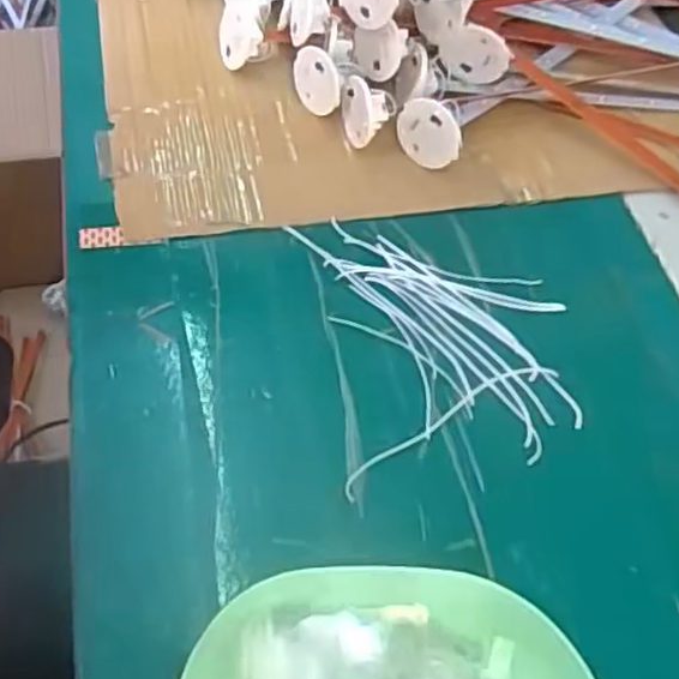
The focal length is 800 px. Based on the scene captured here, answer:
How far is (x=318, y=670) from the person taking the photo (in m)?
0.30

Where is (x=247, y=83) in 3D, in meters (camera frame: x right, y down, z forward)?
(-0.055, -0.154, 0.458)

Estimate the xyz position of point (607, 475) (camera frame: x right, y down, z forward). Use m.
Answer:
(0.110, 0.054, 0.364)

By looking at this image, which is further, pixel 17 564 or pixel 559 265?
pixel 17 564

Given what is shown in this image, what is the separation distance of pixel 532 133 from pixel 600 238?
0.07 metres

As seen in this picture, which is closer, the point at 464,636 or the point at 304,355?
the point at 464,636

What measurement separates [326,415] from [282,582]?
8.5cm

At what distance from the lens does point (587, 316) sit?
1.325 feet

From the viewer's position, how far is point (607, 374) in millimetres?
389

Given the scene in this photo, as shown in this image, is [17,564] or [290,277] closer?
[290,277]

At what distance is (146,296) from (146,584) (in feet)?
0.43

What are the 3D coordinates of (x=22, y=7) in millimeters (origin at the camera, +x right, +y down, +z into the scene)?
(-506, -529, 1166)

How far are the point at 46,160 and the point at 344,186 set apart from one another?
645mm

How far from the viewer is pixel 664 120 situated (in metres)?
0.49

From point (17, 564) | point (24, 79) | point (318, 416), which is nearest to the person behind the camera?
point (318, 416)

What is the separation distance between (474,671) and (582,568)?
2.49 inches

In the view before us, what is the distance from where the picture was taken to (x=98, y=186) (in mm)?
408

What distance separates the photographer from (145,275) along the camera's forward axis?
38.2cm

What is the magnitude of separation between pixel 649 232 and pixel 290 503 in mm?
243

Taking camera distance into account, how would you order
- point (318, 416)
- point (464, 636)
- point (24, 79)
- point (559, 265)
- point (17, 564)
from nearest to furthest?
point (464, 636) → point (318, 416) → point (559, 265) → point (17, 564) → point (24, 79)

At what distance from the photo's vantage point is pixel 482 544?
0.34m

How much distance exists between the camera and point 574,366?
0.39 meters

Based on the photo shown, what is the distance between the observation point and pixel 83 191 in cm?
40.6
